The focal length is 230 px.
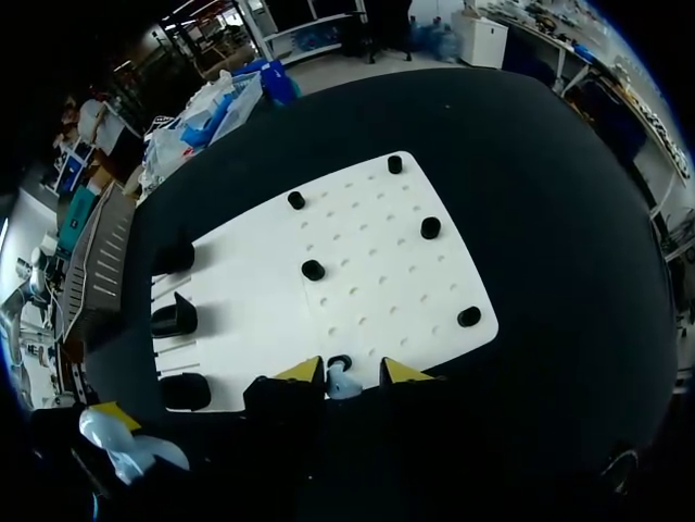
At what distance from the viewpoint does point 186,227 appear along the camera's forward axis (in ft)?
0.693

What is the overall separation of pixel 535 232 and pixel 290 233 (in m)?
0.194

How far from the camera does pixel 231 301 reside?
160 mm

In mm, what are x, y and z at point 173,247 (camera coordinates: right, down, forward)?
(-161, -23, 159)

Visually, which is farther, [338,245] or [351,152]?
[351,152]

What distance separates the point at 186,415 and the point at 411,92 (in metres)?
0.433

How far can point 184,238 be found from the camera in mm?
157

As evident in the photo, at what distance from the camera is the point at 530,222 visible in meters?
0.140

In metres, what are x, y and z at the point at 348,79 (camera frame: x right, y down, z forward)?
(-0.037, -1.729, 1.512)

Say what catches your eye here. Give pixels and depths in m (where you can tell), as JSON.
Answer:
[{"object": "small blue earbud", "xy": [342, 383]}, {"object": "white board", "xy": [370, 239], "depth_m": 0.152}]

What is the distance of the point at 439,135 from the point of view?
0.590ft

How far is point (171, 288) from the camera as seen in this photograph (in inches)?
7.07

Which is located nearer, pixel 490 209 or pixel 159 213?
pixel 490 209

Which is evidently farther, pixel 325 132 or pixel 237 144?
pixel 237 144

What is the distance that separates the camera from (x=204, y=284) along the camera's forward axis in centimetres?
17.0

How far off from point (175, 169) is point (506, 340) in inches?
27.62

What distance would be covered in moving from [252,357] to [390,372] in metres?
0.103

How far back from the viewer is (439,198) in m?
0.152
